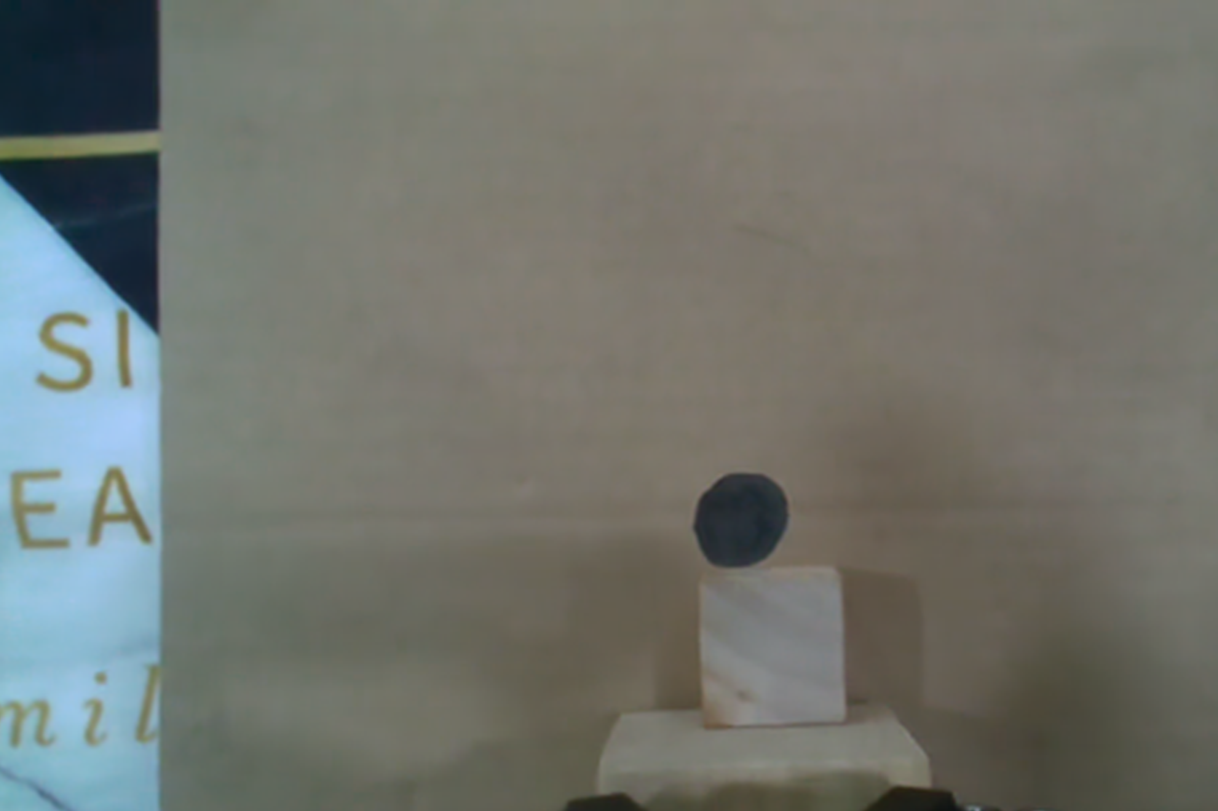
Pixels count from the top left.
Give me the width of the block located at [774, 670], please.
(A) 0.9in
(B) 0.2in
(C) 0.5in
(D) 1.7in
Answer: A
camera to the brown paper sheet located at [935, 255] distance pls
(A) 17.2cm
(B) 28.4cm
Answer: B
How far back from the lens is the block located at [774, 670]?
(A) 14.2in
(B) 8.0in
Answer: B
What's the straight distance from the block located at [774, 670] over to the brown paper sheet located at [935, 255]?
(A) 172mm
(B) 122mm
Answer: B
